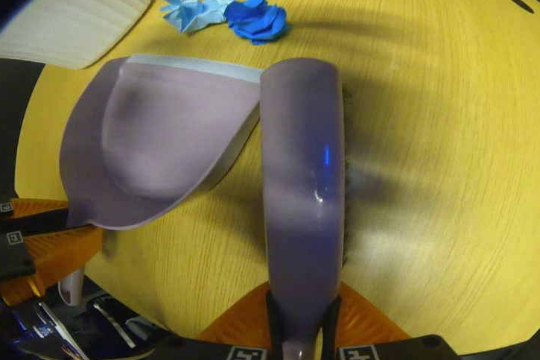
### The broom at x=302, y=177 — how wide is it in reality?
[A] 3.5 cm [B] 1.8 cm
[A]

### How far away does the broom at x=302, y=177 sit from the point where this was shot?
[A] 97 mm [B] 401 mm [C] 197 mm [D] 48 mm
[A]

